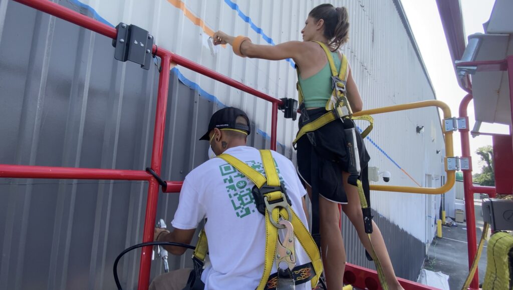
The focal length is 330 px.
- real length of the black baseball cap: 0.26 meters.
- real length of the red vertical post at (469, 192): 1.17 meters.
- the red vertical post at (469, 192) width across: 0.05 meters.
